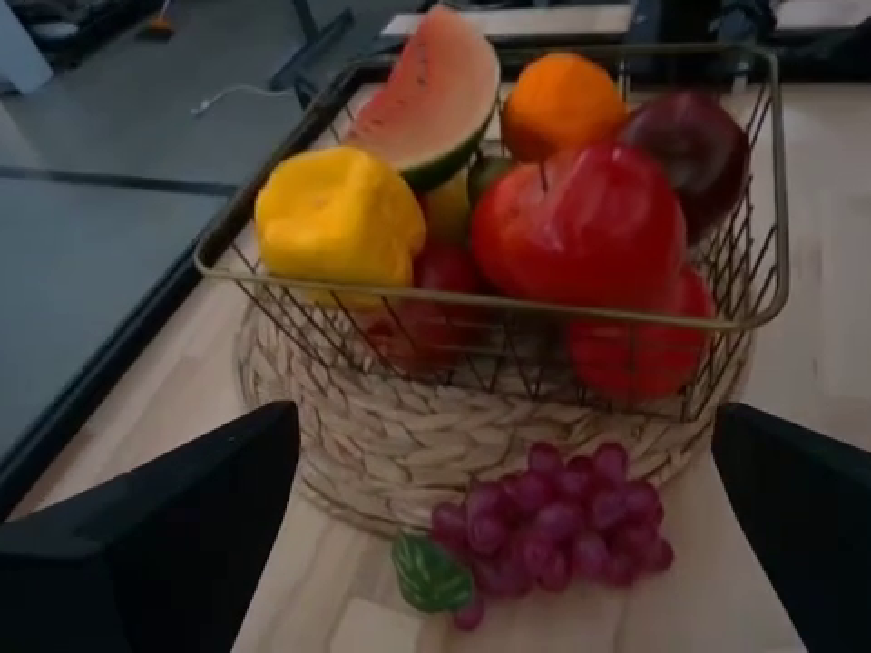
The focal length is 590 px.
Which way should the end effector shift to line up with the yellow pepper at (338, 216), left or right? left
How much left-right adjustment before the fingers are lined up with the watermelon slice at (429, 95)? left 3 centimeters
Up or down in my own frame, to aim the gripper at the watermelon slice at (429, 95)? up
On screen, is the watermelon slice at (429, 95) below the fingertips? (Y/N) N
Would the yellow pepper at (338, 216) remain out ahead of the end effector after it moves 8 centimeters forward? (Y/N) Y
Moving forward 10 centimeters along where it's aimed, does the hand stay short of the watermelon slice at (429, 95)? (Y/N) Y
